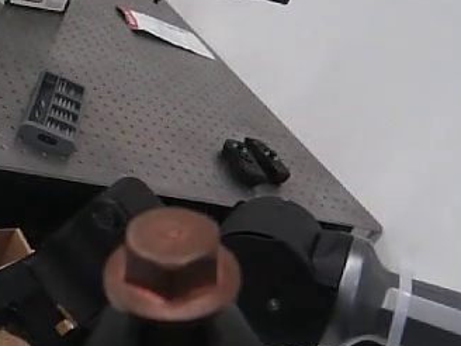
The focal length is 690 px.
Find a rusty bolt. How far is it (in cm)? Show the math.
Location: (170, 273)
Endpoints: (108, 264), (236, 264)
Apparent span = 236 − 108 = 128 px
Real span ≈ 1.8 cm
Distance = focal length × real span ÷ apparent span = 690 × 1.8 ÷ 128 = 9.7 cm
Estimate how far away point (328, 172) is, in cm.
118.1
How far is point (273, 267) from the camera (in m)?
0.375
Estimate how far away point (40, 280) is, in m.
0.366
